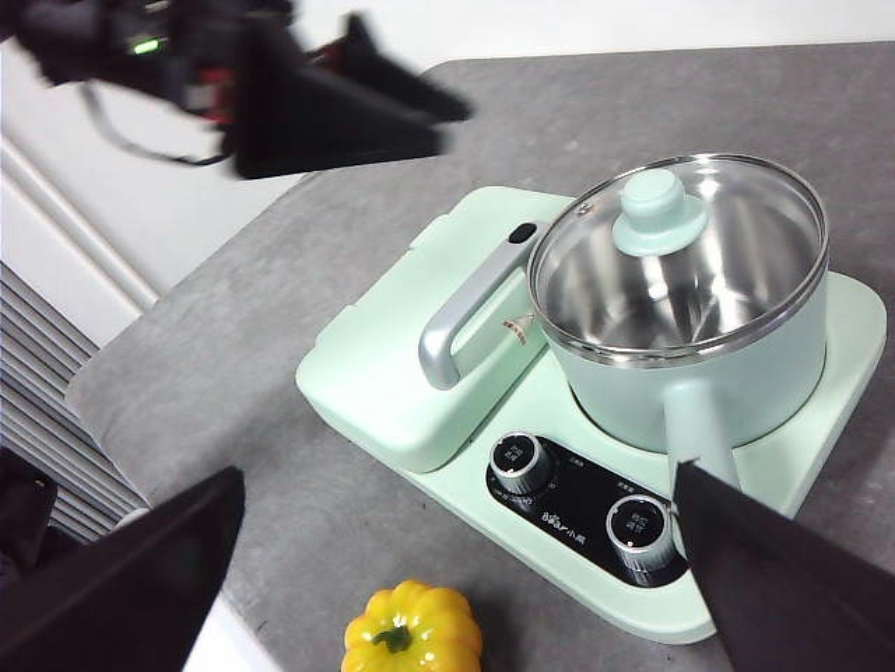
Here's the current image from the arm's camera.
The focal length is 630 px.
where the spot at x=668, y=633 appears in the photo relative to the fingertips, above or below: below
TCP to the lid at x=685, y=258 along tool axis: 0.222 m
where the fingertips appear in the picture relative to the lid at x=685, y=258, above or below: below
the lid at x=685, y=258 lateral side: right
